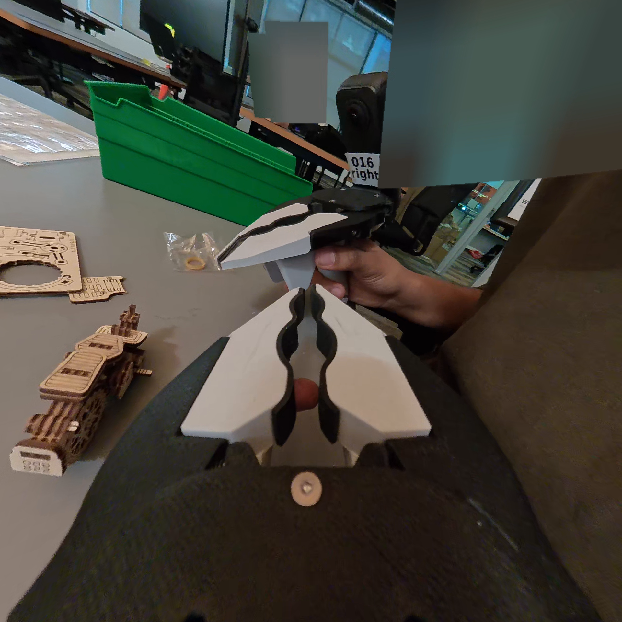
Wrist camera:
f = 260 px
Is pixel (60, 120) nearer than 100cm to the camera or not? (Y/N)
Y

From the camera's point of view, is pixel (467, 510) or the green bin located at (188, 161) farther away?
the green bin located at (188, 161)

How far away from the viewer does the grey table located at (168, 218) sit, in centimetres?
33.9cm

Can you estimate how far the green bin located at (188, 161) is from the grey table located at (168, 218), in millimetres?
83mm

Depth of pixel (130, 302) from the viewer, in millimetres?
211mm

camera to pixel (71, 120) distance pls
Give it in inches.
18.2in

